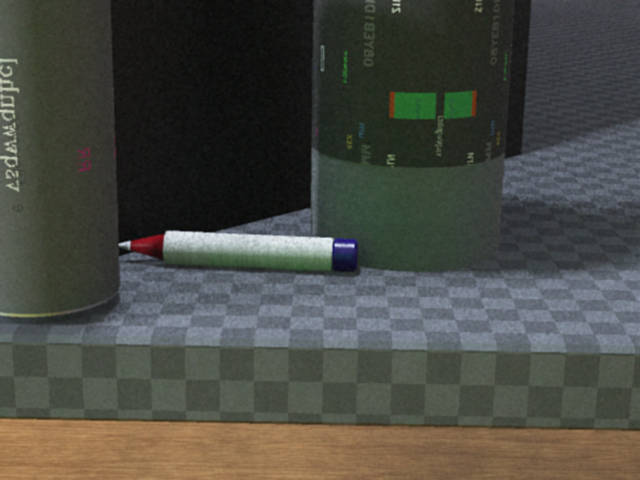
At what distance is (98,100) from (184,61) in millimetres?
87

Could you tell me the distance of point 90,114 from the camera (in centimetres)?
38.7

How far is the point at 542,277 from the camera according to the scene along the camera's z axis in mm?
454

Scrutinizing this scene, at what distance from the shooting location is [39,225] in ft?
1.270

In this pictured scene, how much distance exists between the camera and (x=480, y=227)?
464mm

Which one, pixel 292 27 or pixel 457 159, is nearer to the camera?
pixel 457 159

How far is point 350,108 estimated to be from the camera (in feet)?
1.470

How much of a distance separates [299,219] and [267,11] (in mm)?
89

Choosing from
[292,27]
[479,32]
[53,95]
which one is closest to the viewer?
[53,95]

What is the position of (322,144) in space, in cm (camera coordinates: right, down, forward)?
(0.1, -3.6, 46.4)

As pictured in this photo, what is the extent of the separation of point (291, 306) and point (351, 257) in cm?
4.0

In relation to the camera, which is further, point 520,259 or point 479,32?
point 520,259

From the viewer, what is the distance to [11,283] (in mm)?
392

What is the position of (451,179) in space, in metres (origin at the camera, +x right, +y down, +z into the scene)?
(0.048, -0.022, 0.450)

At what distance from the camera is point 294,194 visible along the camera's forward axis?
53.1 cm

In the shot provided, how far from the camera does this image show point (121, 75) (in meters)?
0.452

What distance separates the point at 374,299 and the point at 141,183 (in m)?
0.106
